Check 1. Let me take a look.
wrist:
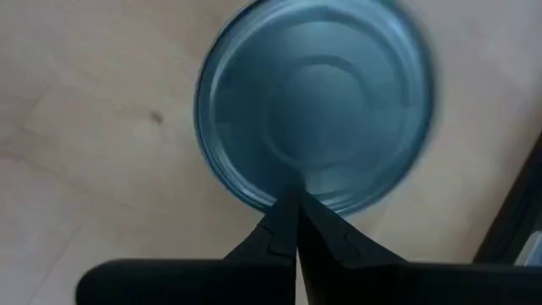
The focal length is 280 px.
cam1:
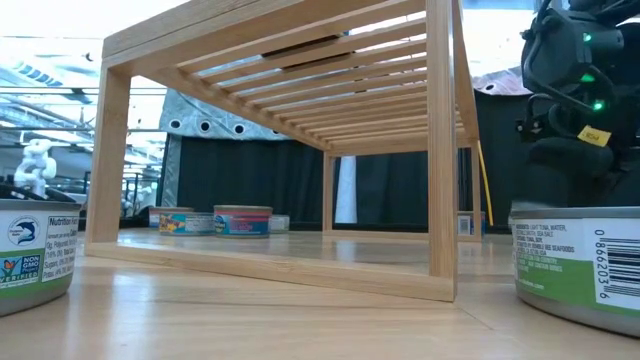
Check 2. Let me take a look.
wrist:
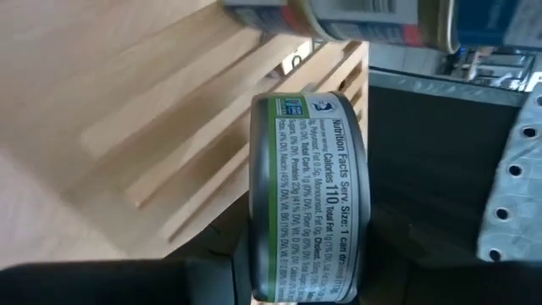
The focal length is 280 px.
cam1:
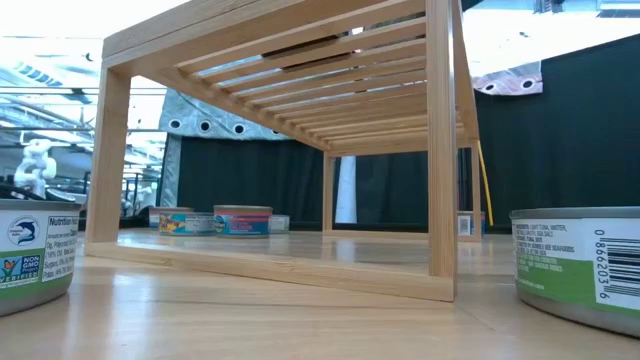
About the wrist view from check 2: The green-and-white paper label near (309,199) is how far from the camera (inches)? 2.9
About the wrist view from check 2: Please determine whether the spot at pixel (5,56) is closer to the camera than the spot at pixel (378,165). yep
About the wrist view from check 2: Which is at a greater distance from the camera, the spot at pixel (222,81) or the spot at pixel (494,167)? spot at pixel (494,167)
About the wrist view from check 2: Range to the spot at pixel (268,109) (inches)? 3.4
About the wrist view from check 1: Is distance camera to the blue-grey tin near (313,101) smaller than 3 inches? nope
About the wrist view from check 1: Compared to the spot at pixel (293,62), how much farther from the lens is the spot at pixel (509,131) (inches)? 1.6
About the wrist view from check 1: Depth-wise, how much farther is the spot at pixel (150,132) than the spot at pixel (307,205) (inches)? 1.4
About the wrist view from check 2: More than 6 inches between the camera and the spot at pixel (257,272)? nope
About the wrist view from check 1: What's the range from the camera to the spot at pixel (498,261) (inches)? 5.9
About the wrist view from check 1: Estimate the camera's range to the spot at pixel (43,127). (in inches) 4.6
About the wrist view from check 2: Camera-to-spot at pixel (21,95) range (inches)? 2.9
